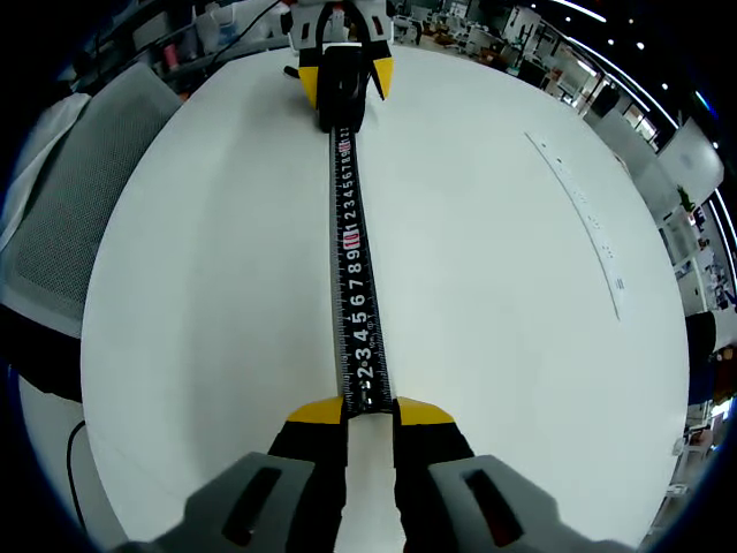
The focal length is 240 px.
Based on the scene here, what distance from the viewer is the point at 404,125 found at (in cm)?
22.8

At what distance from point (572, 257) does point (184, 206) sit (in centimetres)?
38.1

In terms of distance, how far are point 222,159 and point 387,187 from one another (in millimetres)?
169

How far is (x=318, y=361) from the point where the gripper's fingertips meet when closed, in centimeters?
4.1

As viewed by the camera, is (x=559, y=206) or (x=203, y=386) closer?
(x=203, y=386)

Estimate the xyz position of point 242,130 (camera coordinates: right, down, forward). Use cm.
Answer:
(-14.7, -17.4, 20.6)

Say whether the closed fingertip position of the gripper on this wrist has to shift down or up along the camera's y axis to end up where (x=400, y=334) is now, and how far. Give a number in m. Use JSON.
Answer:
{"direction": "up", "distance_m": 0.031}

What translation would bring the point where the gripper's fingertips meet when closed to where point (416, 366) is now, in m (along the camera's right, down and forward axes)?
(0.022, -0.012, 0.014)

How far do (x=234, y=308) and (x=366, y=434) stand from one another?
0.371 ft

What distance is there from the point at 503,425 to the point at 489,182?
0.215 meters

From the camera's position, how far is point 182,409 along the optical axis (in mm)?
109

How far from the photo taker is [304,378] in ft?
0.426

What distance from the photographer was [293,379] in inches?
5.07

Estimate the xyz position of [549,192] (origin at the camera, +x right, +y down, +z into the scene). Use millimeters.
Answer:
(214, -111, 222)

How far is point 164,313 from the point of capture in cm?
13.0

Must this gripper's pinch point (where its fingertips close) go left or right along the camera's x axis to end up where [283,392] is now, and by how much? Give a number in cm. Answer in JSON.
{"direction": "left", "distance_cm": 5.6}

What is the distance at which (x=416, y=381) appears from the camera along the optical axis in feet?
0.446

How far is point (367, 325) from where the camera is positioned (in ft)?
0.422

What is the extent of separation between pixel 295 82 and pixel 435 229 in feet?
1.065

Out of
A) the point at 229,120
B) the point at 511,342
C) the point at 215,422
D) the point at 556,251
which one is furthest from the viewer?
the point at 229,120

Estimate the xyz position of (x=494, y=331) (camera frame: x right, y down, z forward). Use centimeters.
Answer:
(8.5, 3.2, 15.2)

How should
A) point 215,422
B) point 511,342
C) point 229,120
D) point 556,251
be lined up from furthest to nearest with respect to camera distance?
point 229,120, point 556,251, point 511,342, point 215,422

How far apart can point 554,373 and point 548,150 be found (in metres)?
0.343

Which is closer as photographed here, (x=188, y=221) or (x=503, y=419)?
(x=503, y=419)

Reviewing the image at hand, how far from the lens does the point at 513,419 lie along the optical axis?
0.130 metres

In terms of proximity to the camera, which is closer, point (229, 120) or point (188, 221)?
point (188, 221)

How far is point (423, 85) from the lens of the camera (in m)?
0.288
